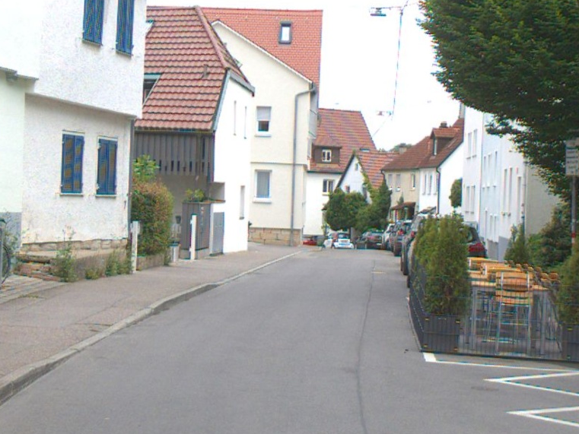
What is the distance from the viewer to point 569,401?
10719mm

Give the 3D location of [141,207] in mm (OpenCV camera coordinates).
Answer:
(-3460, -202, 28614)

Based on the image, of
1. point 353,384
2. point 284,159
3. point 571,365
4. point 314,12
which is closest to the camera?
point 353,384

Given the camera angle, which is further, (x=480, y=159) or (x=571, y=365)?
(x=480, y=159)

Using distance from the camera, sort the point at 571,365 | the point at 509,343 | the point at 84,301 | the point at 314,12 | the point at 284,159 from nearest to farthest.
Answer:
the point at 571,365, the point at 509,343, the point at 84,301, the point at 284,159, the point at 314,12

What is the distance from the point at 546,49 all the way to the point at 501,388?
35.4 feet

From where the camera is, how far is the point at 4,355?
11.8 metres

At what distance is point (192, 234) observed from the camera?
36.7 meters

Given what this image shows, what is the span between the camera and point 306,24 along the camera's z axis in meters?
65.9

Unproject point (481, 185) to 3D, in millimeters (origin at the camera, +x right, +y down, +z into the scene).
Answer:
(9276, -1471, 60010)

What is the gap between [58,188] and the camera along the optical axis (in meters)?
22.8

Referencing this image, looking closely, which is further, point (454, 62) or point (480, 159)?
point (480, 159)

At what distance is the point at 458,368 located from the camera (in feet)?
41.5

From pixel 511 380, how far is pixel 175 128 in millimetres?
27938

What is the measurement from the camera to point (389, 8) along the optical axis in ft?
117

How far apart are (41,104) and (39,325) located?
7.95 m

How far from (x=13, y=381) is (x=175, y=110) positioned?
30217 millimetres

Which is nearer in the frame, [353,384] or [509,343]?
[353,384]

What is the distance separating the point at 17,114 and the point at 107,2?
147 inches

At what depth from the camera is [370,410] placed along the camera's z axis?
9543 millimetres

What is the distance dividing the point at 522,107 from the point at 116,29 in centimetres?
810

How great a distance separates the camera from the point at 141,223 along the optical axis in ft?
92.9

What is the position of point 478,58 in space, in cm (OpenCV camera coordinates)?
(344, -276, 2254)
